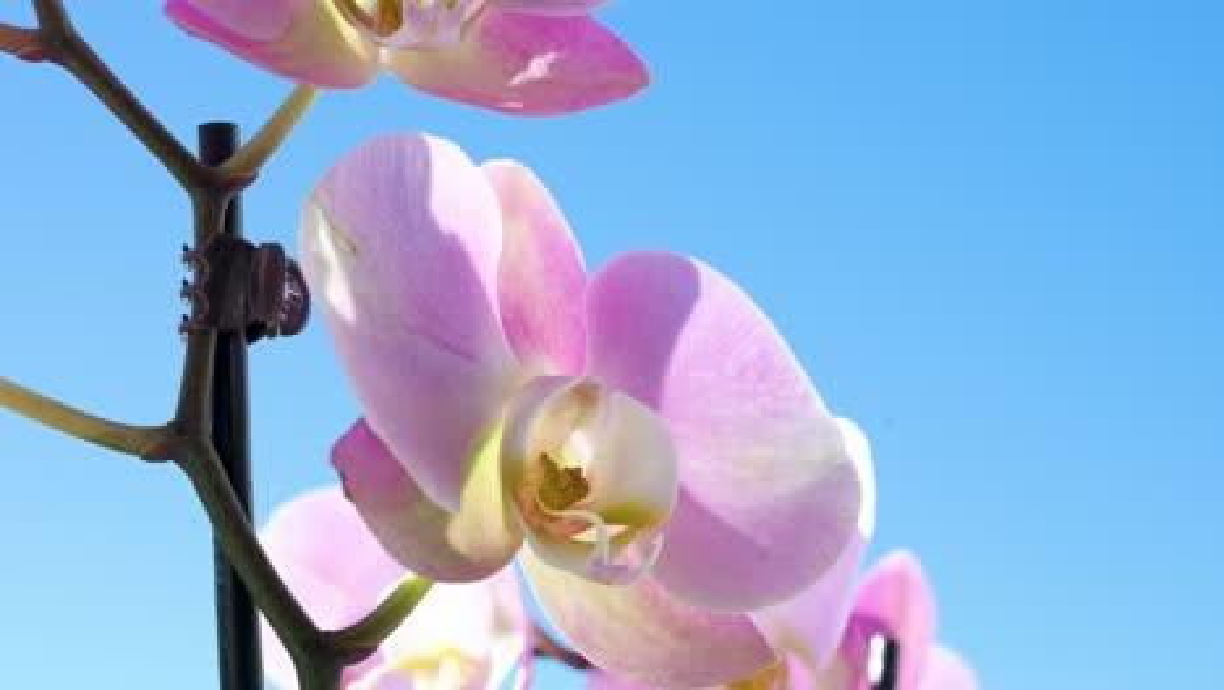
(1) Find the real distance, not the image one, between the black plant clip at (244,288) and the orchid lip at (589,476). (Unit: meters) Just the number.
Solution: 0.056
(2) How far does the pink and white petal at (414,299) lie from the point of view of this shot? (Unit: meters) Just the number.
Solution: 0.352
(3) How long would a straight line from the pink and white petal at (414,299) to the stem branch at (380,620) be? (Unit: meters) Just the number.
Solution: 0.043
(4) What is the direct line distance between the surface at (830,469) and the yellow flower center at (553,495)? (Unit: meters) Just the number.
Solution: 0.034
